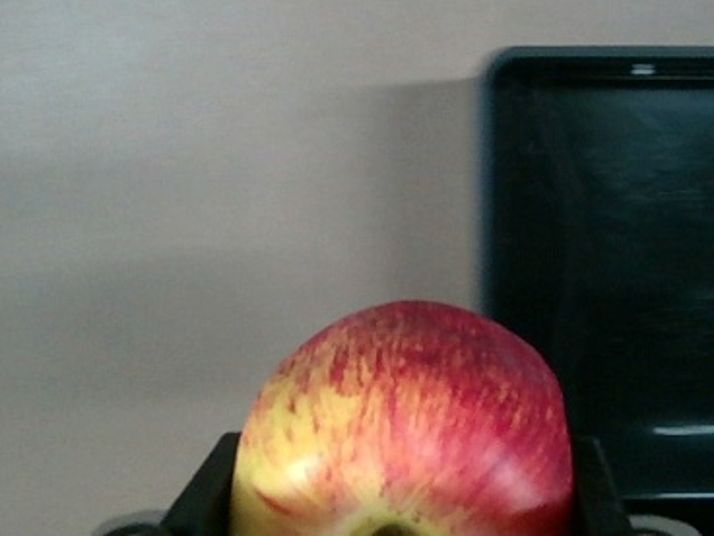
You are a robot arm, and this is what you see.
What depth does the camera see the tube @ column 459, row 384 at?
I can't see the tube here.
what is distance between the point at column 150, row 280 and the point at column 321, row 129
About 117 millimetres.
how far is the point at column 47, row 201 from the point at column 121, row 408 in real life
About 114 millimetres.
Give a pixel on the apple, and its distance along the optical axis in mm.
column 404, row 484, 128 millimetres
